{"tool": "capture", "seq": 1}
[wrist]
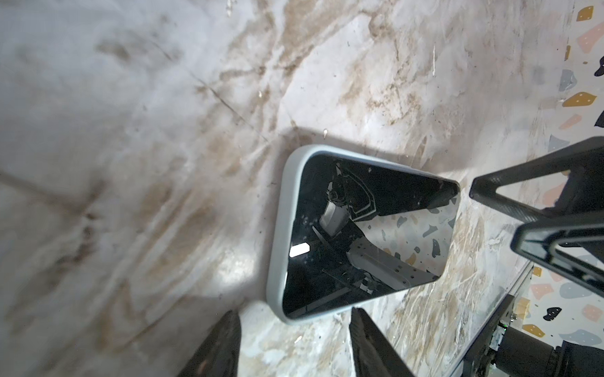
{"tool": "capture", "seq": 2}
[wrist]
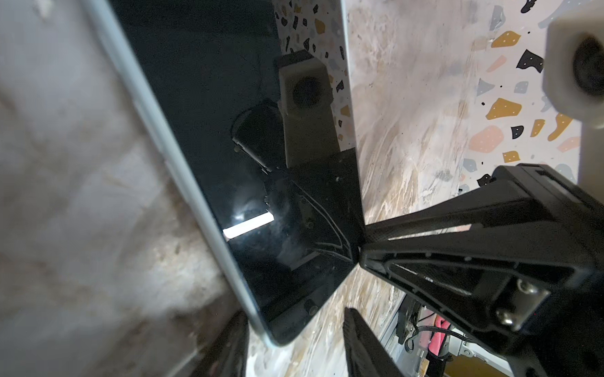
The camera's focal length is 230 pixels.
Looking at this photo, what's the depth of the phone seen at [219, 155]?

~7.2cm

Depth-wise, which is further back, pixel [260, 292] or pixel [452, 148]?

pixel [452, 148]

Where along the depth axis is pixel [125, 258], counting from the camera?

~5.9cm

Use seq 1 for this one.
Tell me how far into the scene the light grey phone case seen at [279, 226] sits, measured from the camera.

~9.7cm

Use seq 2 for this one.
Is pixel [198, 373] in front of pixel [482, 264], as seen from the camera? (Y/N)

Y

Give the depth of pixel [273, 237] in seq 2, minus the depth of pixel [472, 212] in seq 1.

-15.8cm

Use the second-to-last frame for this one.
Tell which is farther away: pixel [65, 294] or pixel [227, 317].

pixel [227, 317]

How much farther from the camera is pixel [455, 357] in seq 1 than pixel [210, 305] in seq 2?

20.9cm

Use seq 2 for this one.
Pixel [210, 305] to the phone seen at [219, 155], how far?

~5.0cm

